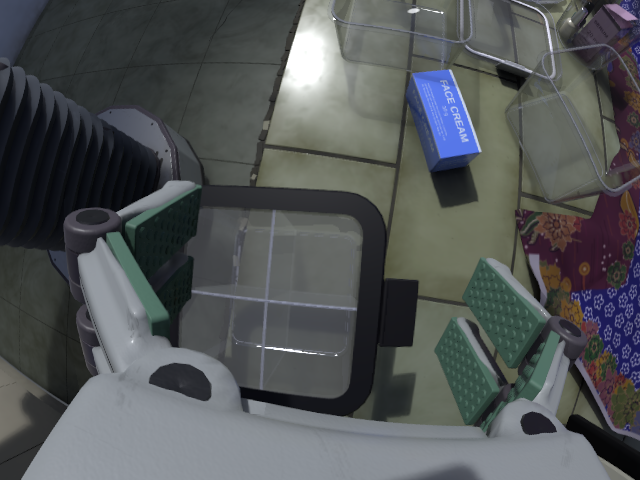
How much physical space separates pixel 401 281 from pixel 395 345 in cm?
3.9

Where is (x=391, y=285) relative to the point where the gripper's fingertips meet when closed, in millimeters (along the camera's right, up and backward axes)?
(38, -11, -62)

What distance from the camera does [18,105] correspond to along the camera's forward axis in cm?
32.1

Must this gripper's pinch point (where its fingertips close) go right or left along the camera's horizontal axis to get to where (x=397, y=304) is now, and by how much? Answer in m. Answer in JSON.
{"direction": "right", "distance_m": 0.041}

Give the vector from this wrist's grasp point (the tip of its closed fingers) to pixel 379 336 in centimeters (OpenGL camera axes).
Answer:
(3.1, -4.2, -5.9)

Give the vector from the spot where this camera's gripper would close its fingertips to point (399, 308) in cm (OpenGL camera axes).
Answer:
(4.3, -2.5, -6.1)

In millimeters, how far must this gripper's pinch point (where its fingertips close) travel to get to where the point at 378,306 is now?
71

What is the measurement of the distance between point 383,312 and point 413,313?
0.019 metres

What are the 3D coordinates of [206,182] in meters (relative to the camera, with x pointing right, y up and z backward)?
(-0.385, 0.195, -1.051)

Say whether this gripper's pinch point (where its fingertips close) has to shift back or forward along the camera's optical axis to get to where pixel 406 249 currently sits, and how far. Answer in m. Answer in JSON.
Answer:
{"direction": "forward", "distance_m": 0.163}

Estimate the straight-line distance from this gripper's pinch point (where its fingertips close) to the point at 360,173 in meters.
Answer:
0.193

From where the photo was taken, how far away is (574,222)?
0.274m

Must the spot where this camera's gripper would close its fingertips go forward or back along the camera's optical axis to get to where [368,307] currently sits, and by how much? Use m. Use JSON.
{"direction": "forward", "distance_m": 0.060}

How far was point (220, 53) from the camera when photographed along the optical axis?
1.098 metres

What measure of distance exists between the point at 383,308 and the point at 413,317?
0.81 inches

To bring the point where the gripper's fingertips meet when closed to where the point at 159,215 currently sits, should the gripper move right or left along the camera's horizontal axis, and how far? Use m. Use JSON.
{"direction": "left", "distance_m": 0.050}

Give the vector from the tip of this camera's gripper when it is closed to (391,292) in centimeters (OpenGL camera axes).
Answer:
(3.8, -1.6, -6.1)

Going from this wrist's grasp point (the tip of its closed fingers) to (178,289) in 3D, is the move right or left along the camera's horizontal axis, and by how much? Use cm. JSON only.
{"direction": "left", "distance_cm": 5.8}

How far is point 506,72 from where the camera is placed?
0.298 metres

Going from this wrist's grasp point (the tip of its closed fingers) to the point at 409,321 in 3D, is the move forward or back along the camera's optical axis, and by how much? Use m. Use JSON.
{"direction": "forward", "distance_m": 0.061}
